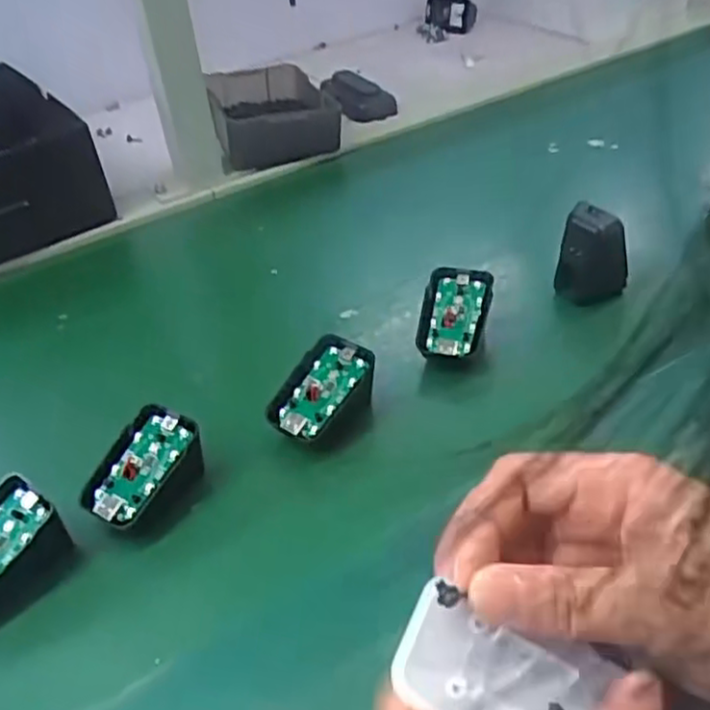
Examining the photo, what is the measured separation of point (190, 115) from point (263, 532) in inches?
16.12

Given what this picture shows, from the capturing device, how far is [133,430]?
410 mm

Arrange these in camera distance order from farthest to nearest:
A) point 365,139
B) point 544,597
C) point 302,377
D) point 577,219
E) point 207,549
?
point 365,139 > point 577,219 > point 302,377 > point 207,549 > point 544,597

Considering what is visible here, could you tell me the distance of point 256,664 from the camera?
340 millimetres

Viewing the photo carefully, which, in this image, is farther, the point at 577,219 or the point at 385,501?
the point at 577,219

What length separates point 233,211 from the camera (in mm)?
678

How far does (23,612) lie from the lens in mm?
363

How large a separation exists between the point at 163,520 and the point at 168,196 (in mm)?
348

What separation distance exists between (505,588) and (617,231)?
343 mm

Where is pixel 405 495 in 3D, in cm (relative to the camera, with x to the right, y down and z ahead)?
(3.0, 8.3, 42.3)

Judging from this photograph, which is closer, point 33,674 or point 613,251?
point 33,674

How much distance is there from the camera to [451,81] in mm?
865

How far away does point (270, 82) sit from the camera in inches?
30.60

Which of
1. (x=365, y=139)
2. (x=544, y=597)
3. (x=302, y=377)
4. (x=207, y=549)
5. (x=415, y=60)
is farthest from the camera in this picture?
(x=415, y=60)

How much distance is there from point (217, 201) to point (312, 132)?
11.1cm

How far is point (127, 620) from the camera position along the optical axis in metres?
0.357

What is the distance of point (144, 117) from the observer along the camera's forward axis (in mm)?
737

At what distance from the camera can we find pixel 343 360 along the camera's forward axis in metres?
0.441

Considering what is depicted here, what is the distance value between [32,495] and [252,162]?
0.416 meters

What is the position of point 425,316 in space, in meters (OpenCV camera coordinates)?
(0.047, -0.025, 0.478)

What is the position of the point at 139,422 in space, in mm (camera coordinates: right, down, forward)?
(-125, 39, 414)

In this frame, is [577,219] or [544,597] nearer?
[544,597]

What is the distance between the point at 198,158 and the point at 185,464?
1.138 feet
